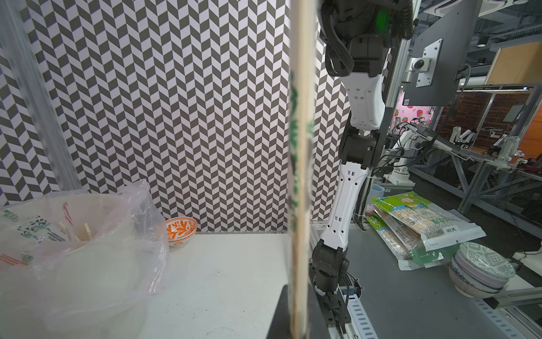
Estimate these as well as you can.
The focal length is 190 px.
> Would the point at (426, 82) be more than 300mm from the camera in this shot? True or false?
true
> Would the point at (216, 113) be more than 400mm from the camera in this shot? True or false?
true
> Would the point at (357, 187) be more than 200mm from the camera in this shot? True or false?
true
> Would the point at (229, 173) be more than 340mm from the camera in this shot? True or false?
true
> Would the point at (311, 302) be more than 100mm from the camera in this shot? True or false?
false
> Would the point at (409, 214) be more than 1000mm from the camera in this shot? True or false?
false
